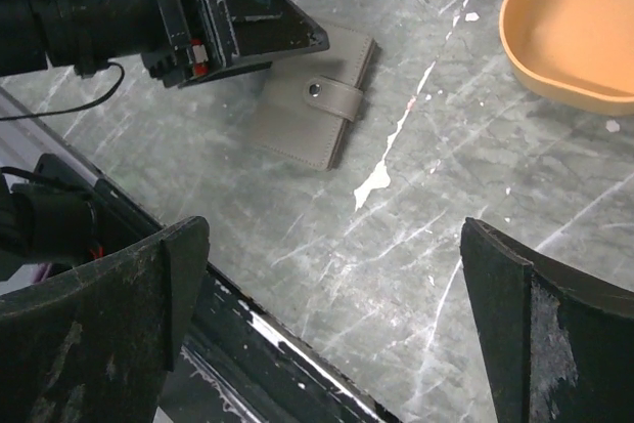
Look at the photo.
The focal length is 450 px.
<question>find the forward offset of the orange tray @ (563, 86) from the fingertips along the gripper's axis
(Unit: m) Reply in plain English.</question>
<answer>Close to 0.100 m.</answer>
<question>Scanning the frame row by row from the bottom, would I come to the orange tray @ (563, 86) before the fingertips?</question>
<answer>No.</answer>
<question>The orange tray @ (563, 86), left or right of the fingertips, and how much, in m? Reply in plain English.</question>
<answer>Probably 0.116 m right.</answer>
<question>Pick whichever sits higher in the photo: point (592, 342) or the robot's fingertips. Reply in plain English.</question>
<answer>In the photo, the robot's fingertips appear higher than point (592, 342).</answer>
